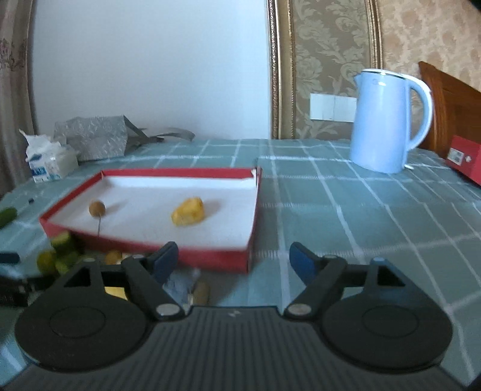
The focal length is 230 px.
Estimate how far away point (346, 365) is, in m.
0.03
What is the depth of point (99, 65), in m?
0.72
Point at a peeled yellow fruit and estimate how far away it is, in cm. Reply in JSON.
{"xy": [189, 212], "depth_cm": 27.9}
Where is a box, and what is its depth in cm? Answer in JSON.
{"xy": [141, 200], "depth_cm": 34.8}
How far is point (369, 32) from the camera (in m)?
0.52
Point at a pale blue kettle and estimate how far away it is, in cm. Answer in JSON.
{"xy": [381, 141], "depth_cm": 40.7}
